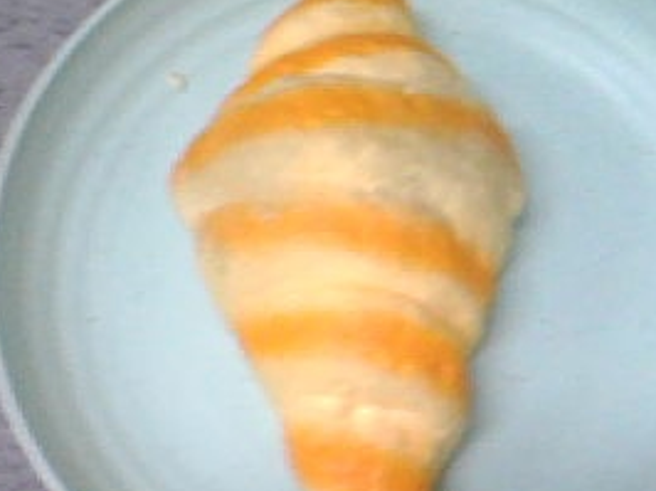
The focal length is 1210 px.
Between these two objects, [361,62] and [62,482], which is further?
[361,62]

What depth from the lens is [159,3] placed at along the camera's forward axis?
32.2cm

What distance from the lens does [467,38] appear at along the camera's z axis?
0.338m

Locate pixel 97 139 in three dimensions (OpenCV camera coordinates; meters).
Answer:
(-0.060, -0.028, 0.315)

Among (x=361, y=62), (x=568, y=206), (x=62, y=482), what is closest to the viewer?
(x=62, y=482)

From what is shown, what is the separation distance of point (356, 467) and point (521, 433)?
0.050 meters

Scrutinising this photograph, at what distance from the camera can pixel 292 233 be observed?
270 mm

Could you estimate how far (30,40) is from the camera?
342 mm

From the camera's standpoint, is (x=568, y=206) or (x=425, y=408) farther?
(x=568, y=206)

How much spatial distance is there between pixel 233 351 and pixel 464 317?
0.198 ft

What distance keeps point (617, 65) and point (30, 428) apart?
6.99 inches

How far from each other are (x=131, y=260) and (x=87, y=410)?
4.2cm

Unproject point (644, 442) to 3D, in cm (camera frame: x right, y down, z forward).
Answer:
(7.5, 4.7, 29.2)

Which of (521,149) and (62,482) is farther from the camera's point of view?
(521,149)

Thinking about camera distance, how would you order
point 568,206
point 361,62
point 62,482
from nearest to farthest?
point 62,482, point 361,62, point 568,206

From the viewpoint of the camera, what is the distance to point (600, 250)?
31.3cm

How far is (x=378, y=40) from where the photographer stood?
294mm

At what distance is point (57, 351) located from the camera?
0.292m

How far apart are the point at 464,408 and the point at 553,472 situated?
0.031 metres

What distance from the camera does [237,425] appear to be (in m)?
0.293

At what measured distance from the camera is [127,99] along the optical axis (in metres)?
0.321

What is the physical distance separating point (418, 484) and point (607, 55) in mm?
131

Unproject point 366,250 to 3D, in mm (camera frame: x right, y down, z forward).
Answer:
(8, 1, 267)
